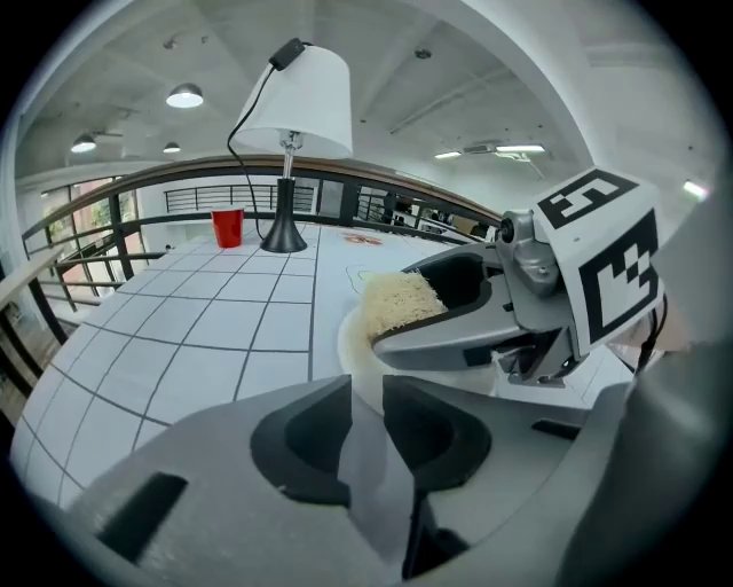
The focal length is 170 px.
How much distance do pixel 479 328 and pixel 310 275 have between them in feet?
0.737

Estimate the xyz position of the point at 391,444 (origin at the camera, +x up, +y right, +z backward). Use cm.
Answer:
(-9.6, 1.5, -8.6)

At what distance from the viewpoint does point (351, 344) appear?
148 millimetres

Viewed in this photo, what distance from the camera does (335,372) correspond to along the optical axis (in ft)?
0.410

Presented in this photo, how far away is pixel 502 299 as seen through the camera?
8.4cm

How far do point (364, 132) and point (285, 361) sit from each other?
5.985 meters

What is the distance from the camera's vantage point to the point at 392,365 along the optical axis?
4.30 inches

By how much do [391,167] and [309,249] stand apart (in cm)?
583.9

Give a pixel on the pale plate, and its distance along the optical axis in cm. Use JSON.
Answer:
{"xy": [354, 351], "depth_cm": 14.2}

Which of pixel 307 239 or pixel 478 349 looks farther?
pixel 307 239

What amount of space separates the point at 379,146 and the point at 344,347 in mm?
6009

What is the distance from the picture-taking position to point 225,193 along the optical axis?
3.973 meters

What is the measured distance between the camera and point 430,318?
104 millimetres

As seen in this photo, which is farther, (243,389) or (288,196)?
(288,196)

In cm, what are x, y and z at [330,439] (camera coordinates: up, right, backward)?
(-7.8, -1.9, -7.3)

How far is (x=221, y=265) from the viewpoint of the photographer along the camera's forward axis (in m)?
0.225

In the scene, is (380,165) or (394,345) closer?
(394,345)

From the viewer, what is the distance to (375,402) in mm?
108
